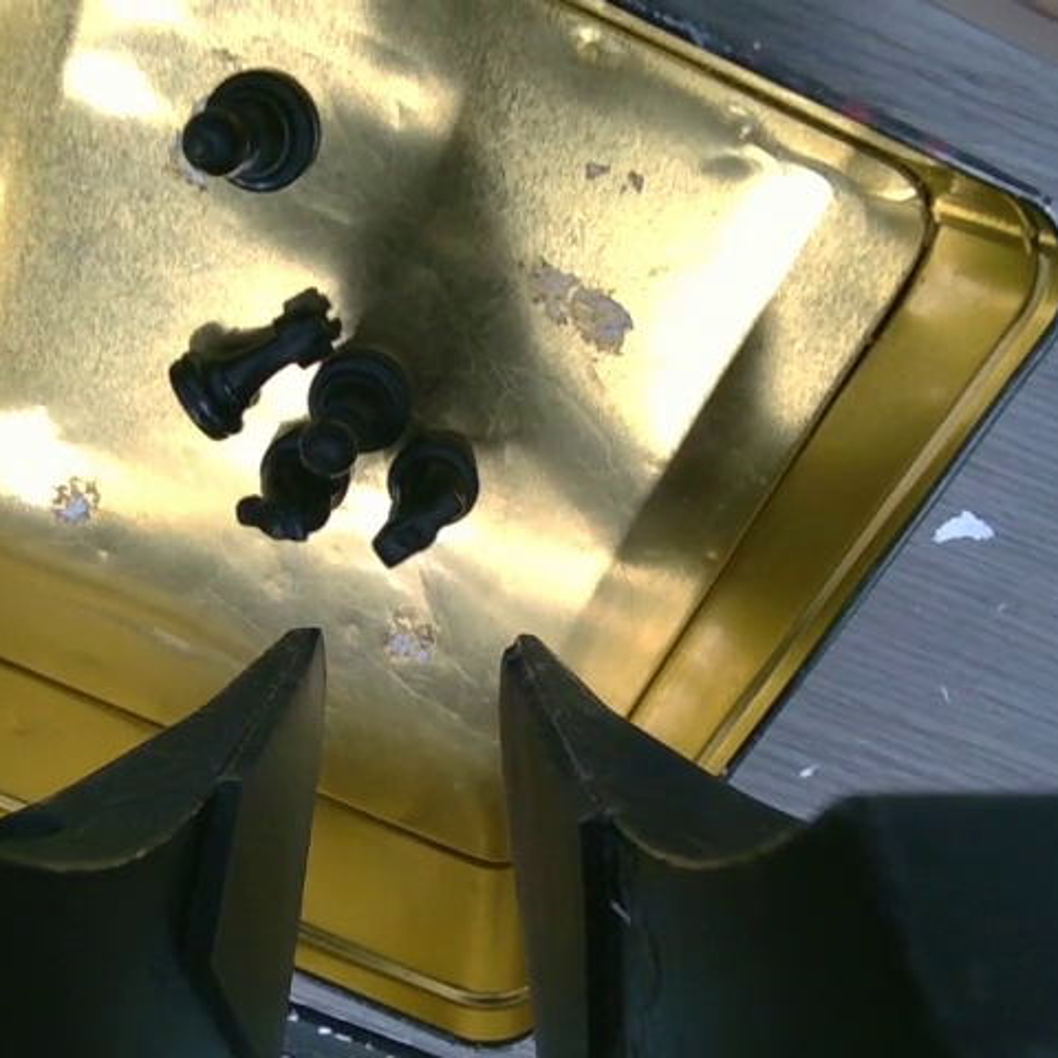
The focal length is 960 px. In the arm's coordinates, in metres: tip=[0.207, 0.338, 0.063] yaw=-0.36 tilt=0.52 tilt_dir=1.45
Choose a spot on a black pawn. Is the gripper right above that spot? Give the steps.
Black pawn: at (433, 479)
Spot straight below the gripper: (441, 542)
Offset right in the image ≈ -0.001 m
Offset up in the image ≈ 0.017 m
Image right, in the arm's axes = (cos(yaw), sin(yaw)) = (cos(-0.36), sin(-0.36)) = (0.936, -0.352)
Image up, in the arm's axes = (-sin(yaw), cos(yaw)) = (0.352, 0.936)
Move = offset right × image right + offset up × image up = -0.001 × (0.936, -0.352) + 0.017 × (0.352, 0.936) = (0.005, 0.016) m
New position = tip + move = (0.207, 0.338) + (0.005, 0.016) = (0.212, 0.354) m
Length of the move = √(0.005² + 0.016²) = 0.017 m
Lined up (within 0.02 m)? 0.017 < 0.02, so yes
